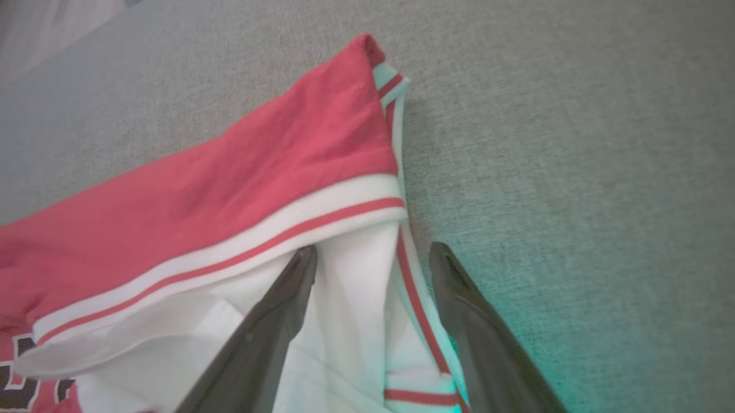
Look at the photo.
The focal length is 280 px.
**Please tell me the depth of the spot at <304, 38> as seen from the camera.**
151 mm

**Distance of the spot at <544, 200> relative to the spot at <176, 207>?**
153 mm

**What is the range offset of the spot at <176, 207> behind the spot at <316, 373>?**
27 mm

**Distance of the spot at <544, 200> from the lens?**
105 mm

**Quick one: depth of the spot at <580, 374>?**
92 mm

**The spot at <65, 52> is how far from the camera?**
242 mm

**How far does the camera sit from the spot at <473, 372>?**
70 mm

